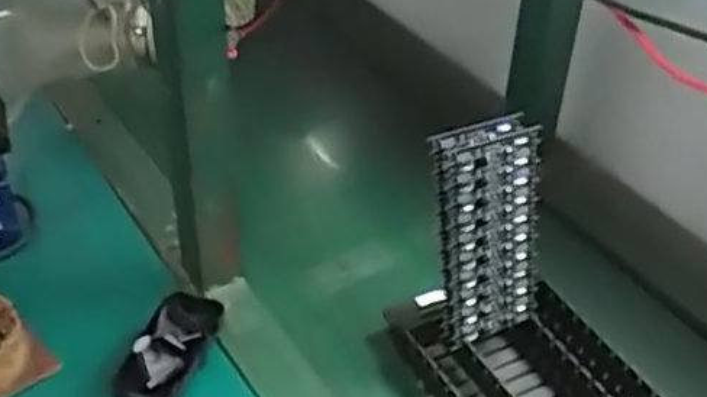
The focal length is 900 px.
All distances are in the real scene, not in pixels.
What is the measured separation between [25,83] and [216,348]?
0.357 metres

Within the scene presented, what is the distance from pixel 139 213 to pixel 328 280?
0.181 m

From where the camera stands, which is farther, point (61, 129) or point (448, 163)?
point (61, 129)

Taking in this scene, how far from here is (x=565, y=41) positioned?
2.677 feet

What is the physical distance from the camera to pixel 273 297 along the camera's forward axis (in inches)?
29.12

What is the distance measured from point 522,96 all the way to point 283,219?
10.20 inches

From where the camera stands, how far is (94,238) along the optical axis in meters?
0.816

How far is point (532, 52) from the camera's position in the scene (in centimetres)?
82.8

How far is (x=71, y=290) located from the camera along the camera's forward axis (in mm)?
767

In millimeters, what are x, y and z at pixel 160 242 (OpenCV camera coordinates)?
(-169, 39, 793)

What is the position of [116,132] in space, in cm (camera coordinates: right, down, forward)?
(-24.7, -6.8, 95.1)

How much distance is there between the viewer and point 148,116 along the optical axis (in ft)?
3.073

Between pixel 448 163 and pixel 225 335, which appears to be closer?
pixel 448 163

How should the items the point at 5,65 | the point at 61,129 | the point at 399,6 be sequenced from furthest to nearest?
the point at 399,6 → the point at 61,129 → the point at 5,65

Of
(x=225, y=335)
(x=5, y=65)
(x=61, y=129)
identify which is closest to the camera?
(x=225, y=335)

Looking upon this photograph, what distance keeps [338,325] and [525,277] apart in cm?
15.7

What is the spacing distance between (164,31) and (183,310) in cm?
21.8

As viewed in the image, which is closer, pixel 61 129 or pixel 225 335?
pixel 225 335

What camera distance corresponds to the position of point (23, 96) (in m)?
0.891

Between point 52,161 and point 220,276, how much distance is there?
280 mm

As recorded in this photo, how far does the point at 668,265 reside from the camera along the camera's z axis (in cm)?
87.0

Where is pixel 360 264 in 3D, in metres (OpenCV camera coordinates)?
(0.006, 0.060, 0.810)

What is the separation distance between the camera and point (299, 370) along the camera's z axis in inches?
27.57
